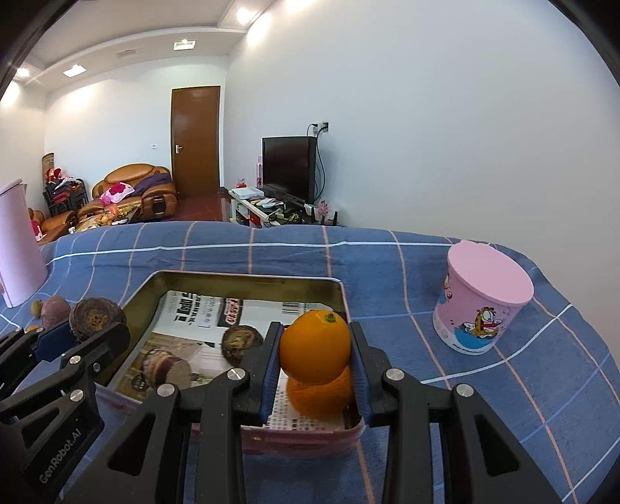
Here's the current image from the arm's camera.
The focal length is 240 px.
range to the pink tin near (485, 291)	6 inches.
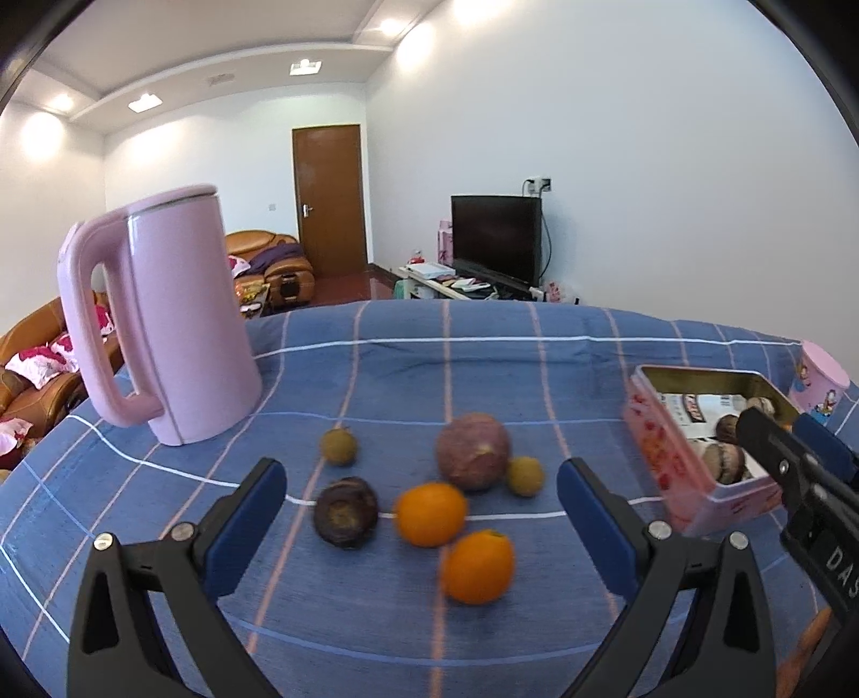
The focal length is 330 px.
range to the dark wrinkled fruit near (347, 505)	7 inches.
